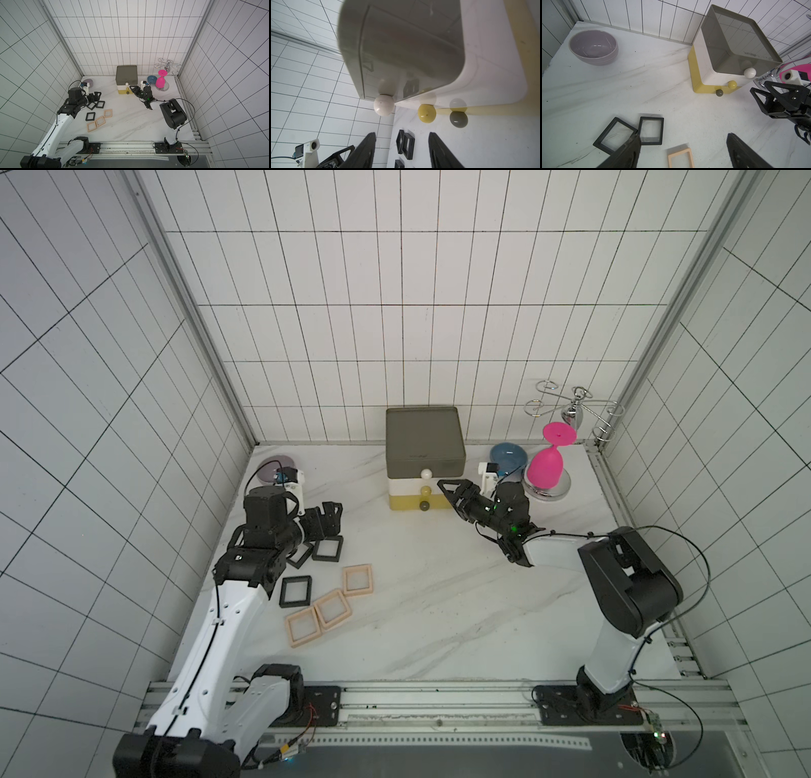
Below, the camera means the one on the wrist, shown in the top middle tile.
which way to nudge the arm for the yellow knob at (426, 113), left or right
right
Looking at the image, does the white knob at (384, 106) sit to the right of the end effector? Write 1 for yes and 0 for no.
0
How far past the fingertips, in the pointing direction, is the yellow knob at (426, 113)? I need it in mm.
46 mm
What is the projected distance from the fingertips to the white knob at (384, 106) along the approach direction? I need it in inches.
1.3 in
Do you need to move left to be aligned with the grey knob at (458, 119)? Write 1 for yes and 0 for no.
0
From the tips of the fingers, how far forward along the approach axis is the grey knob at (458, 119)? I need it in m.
0.058 m
